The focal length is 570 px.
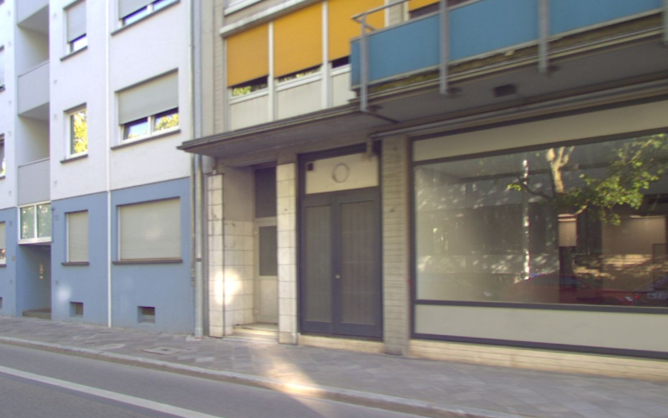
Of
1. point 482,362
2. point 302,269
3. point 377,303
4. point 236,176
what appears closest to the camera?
point 482,362

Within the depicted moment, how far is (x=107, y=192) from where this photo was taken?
1374 cm

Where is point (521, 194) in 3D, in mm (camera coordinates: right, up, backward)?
(4148, 274, -13670)

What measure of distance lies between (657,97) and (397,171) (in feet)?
11.2

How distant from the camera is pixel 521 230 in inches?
535

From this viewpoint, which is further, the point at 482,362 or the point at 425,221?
the point at 425,221

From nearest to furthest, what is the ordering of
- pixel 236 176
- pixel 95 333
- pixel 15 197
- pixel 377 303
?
pixel 377 303 < pixel 236 176 < pixel 95 333 < pixel 15 197

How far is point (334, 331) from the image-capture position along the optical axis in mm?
9773

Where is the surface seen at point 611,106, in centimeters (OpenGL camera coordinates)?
(344, 122, -787)

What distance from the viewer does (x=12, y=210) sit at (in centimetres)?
1676

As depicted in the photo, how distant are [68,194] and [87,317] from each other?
3344 mm

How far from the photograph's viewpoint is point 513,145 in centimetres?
845

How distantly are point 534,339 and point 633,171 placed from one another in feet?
21.7

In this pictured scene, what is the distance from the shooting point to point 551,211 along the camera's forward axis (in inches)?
620

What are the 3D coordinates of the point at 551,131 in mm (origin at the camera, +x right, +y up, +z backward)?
(2844, 984, -8199)

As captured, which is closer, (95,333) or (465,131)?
(465,131)

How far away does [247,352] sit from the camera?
31.9ft

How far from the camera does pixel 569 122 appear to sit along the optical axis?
26.4 ft

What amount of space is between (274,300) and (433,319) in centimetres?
390

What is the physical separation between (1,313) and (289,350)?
12004 mm

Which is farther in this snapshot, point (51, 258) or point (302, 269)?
point (51, 258)

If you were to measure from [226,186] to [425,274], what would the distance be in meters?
4.43

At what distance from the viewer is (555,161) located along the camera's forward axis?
9258 mm
